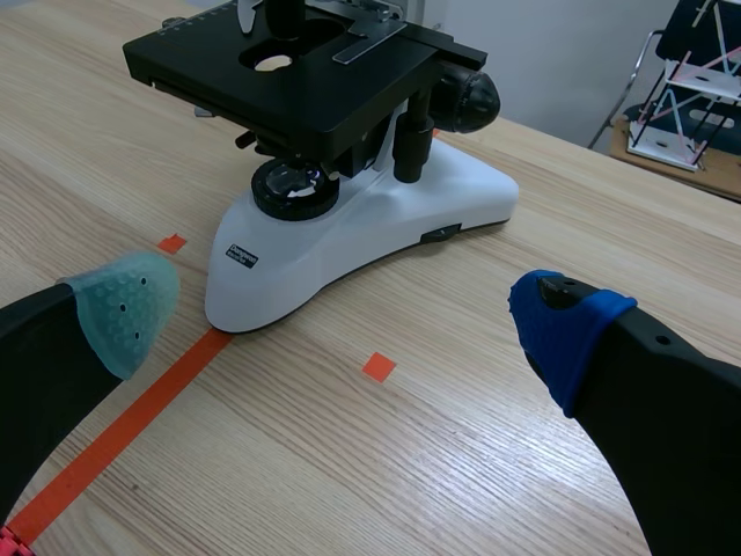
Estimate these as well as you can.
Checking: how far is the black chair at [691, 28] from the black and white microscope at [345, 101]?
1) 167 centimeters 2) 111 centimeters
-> 2
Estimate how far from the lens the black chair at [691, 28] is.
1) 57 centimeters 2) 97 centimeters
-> 2
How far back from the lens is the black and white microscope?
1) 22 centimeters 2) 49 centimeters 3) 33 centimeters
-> 1
